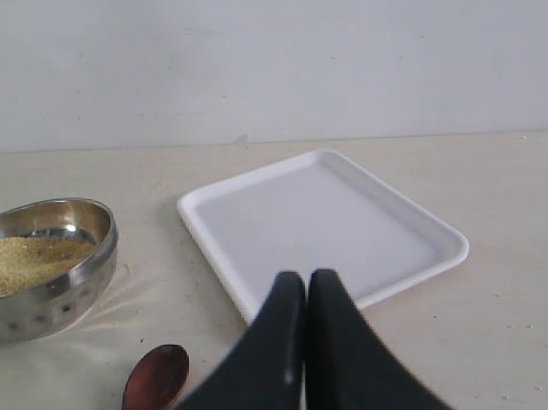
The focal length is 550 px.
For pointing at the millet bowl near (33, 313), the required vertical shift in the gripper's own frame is down.
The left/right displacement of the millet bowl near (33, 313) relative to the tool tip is 19.4 centimetres left.
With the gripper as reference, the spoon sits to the left.
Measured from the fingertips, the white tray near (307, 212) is 43.2 centimetres away.
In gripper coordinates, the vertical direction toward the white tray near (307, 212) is down.
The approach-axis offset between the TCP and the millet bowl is 23.8 centimetres.
